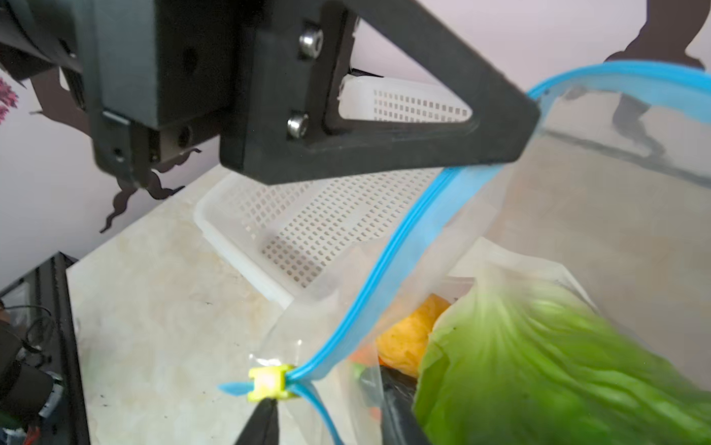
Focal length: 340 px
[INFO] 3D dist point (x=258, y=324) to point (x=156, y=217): 344 mm
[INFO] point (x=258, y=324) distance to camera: 430 mm
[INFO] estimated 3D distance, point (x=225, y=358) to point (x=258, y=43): 402 mm
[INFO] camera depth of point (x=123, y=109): 75 mm
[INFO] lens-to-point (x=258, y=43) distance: 87 mm
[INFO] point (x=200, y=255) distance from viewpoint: 531 mm
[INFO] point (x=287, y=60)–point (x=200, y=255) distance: 508 mm
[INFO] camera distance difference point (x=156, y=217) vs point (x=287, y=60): 532 mm
